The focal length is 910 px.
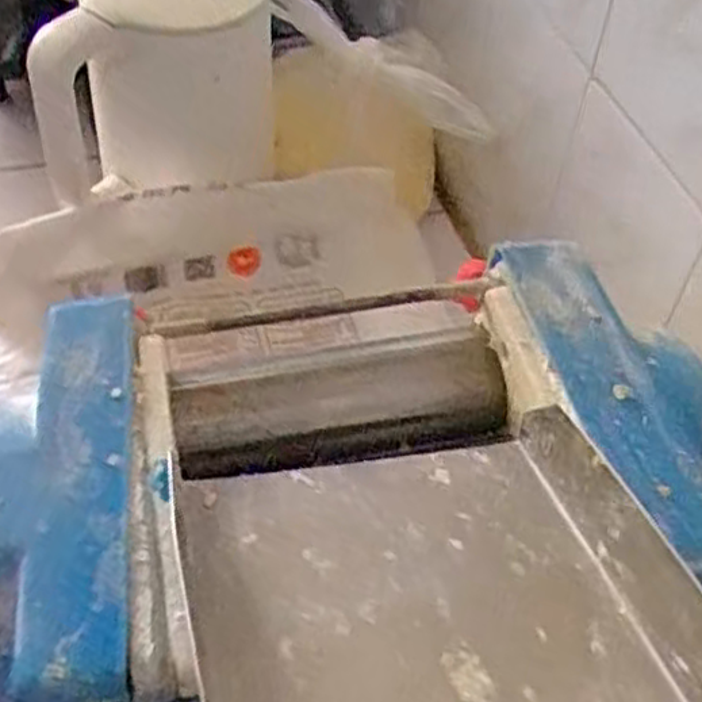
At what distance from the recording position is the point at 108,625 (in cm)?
32.5

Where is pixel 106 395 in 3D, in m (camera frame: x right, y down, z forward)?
(-0.101, 0.018, 0.382)

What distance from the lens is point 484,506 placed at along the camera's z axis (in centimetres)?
38.5

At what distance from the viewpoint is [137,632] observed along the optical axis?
1.064ft

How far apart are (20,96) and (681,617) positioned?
79.9 cm

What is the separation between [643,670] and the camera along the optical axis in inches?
12.66

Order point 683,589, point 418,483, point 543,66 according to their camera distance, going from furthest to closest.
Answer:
point 543,66, point 418,483, point 683,589

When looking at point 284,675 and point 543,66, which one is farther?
point 543,66

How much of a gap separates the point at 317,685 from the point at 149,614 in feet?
0.213

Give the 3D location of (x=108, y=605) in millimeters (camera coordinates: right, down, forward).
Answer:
(-86, 90, 330)

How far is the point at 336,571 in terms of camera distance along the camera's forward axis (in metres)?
0.352

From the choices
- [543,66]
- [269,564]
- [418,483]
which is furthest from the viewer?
[543,66]

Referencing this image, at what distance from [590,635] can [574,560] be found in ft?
0.127

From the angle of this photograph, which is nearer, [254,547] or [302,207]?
[254,547]

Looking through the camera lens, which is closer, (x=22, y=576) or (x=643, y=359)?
(x=22, y=576)

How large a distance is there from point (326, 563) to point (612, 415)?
0.136m

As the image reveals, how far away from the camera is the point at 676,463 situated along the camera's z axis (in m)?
0.376

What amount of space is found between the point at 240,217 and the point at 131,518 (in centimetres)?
39.9

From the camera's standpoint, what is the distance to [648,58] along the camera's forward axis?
0.527 m

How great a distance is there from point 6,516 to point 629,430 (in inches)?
9.87

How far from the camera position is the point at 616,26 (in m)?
0.531

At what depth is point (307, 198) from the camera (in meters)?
0.735

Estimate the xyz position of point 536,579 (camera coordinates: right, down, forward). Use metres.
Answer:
(0.072, 0.089, 0.355)
